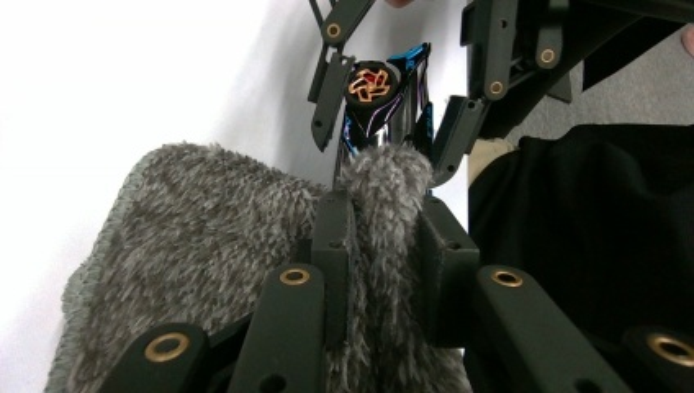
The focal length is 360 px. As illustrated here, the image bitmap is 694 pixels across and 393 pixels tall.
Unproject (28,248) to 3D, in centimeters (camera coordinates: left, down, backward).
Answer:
(13.0, 2.1, -14.4)

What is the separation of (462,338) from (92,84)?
0.200 meters

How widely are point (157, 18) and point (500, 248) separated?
0.280m

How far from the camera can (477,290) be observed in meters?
0.069

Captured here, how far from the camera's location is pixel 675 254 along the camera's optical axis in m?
0.212

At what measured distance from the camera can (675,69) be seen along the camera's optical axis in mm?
1545

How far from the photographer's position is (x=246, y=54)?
0.205 m

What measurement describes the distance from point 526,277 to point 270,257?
6.4 centimetres

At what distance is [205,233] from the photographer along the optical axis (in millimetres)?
110

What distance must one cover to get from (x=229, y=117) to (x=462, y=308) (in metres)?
0.157

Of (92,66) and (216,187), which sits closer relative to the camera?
(216,187)

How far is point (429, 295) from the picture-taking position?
0.256 feet

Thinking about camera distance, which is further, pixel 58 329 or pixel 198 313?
pixel 58 329

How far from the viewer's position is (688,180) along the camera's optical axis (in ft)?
0.839

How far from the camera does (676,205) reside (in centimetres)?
22.5

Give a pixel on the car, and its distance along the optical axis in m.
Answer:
[385,94], 0.146 m

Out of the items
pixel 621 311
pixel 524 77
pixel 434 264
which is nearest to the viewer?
pixel 434 264

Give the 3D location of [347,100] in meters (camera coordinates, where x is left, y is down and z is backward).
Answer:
(0.000, -0.040, -0.147)
